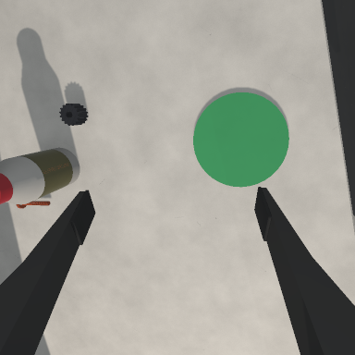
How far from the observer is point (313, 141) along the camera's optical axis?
0.270 meters

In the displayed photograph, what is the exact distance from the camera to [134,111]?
1.008 feet

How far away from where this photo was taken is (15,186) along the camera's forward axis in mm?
260

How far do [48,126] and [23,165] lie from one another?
3.36 inches

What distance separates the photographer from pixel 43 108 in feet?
1.093

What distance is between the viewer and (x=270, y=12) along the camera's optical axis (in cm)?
25.0

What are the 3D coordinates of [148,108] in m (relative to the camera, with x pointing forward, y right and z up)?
(0.303, -0.032, 0.078)

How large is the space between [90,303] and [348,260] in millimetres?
353

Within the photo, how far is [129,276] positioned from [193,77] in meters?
0.272

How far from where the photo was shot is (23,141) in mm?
351

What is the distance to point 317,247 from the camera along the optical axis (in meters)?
0.297

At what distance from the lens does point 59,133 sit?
1.104 ft

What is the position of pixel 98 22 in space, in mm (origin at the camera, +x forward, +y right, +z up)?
(292, -84, 167)

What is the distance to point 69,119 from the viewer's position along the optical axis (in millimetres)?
308

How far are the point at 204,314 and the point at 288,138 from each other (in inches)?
10.05

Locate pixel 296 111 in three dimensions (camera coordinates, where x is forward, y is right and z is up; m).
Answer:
(0.267, 0.124, 0.069)

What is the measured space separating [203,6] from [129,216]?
25.1 cm
